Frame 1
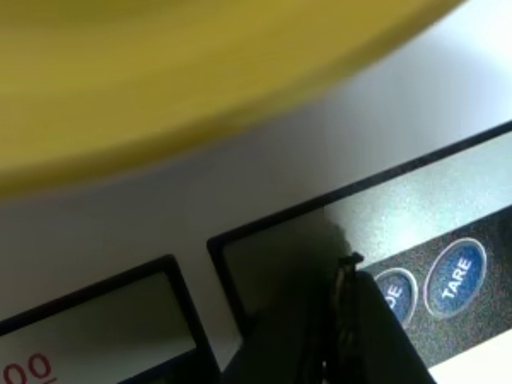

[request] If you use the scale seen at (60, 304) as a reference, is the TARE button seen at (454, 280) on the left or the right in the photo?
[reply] Right.
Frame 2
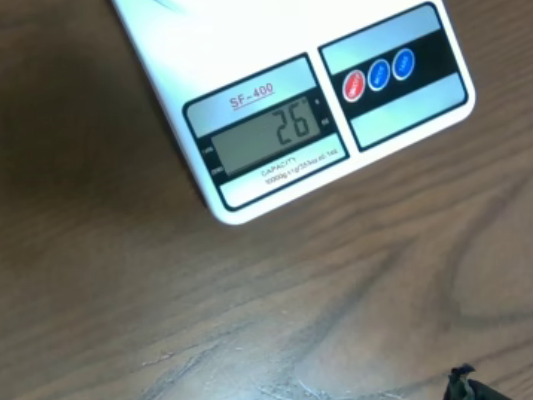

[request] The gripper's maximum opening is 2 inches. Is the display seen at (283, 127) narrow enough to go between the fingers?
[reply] Yes.
